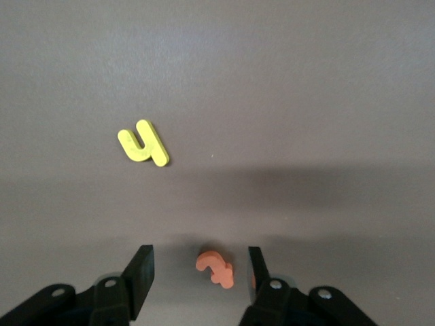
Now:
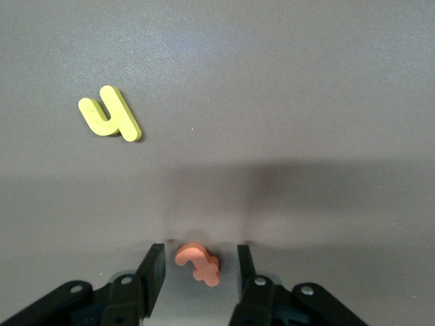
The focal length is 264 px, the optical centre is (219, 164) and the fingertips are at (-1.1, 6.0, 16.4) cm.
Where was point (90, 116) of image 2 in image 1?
[127, 145]
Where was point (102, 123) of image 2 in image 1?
[137, 151]
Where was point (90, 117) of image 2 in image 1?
[127, 145]
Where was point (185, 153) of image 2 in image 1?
[205, 176]
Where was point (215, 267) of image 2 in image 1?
[230, 272]
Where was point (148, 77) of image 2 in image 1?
[176, 112]
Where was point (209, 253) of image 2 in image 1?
[225, 260]
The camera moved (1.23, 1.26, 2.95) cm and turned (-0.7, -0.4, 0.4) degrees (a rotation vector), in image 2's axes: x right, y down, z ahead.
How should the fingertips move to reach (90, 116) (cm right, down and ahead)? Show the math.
Same point in image 1: (127, 145)
Lens distortion: small
Without the rotation = (127, 145) rotated by (0.7, 0.4, -0.4) degrees = (129, 142)
Parallax in x = 129 − 90 = 39 px
Pixels from centre = 129 − 219 = -90 px
Depth = (focal length × move right − pixels from centre × move ahead) ÷ parallax = (264 × 1.23 − (-90) × 2.95) ÷ 39 = (324.72 − (-265.5)) ÷ 39 = 590.22 ÷ 39 = 15.1 cm
Right of the camera = (x − centre x) × depth ÷ focal length = (90 − 219) × 15.1 ÷ 264 = -7.4 cm
Down from the camera = (y − centre y) × depth ÷ focal length = (116 − 164) × 15.1 ÷ 264 = -2.7 cm
From the fingertips = (right, down, depth) − fingertips = (-7.4, -2.7, 15.1) − (-1.1, 6.0, 16.4) = (-6.3, -8.7, -1.3) cm
Between the fingers? no
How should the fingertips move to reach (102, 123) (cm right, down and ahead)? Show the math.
Same point in image 1: (137, 151)
Lens distortion: small
Without the rotation = (137, 151) rotated by (0.7, 0.4, -0.4) degrees = (139, 148)
Parallax in x = 139 − 102 = 37 px
Pixels from centre = 139 − 219 = -80 px
Depth = (focal length × move right − pixels from centre × move ahead) ÷ parallax = (264 × 1.23 − (-80) × 2.95) ÷ 37 = (324.72 − (-236)) ÷ 37 = 560.72 ÷ 37 = 15.2 cm
Right of the camera = (x − centre x) × depth ÷ focal length = (102 − 219) × 15.2 ÷ 264 = -6.7 cm
Down from the camera = (y − centre y) × depth ÷ focal length = (123 − 164) × 15.2 ÷ 264 = -2.4 cm
From the fingertips = (right, down, depth) − fingertips = (-6.7, -2.4, 15.2) − (-1.1, 6.0, 16.4) = (-5.6, -8.4, -1.2) cm
Between the fingers? no
